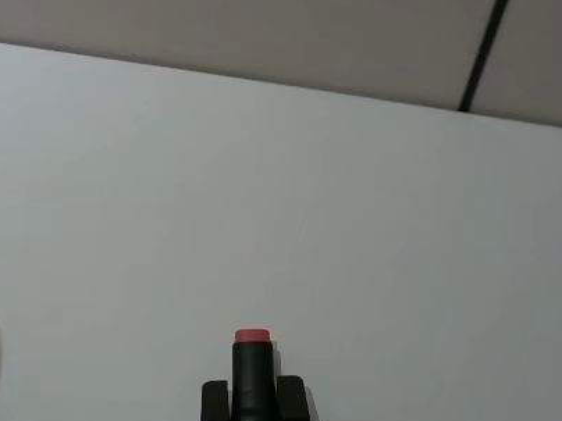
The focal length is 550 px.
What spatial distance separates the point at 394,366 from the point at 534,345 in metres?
0.054

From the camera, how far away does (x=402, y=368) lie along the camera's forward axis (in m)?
0.206

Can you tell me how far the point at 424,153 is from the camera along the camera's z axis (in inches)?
9.98

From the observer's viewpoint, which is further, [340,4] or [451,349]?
[340,4]

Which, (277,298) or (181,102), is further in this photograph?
(181,102)

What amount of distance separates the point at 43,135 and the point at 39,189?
33mm

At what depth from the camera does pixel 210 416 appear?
15.2 cm

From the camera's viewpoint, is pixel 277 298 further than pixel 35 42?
No

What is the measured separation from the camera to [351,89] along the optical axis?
27.2 centimetres

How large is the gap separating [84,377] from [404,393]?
0.120m

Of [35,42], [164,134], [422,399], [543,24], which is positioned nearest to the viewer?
[422,399]

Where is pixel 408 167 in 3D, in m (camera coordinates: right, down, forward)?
(0.056, -0.019, 0.250)

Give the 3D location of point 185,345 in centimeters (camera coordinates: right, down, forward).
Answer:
(-3.7, 5.2, 20.8)

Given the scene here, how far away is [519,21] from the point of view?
0.223 meters

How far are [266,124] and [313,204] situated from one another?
0.050m

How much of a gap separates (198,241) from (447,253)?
103 millimetres

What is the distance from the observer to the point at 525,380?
0.205 m

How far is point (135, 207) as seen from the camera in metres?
0.244

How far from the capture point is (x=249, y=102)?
27.2cm

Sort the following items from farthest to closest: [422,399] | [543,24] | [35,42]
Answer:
[35,42], [543,24], [422,399]

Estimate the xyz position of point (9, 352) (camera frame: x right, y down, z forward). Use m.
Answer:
(-0.108, 0.056, 0.206)

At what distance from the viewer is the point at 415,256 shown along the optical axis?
0.229 meters

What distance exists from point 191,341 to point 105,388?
0.121 ft
